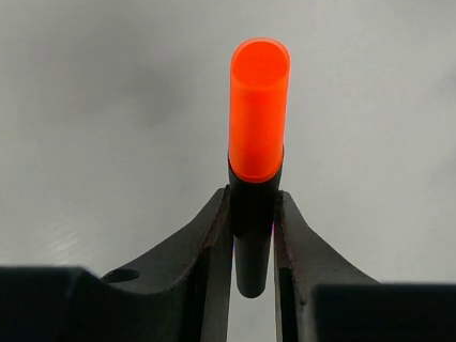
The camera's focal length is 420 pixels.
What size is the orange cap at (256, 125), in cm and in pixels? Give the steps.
Physical size: about 4.1 cm
Edge pixels: (253, 182), (262, 38)
Size in pixels = sqrt((262 - 253)^2 + (182 - 38)^2) = 144 px
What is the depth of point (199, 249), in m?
0.090
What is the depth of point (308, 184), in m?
0.368
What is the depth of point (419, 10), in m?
0.424
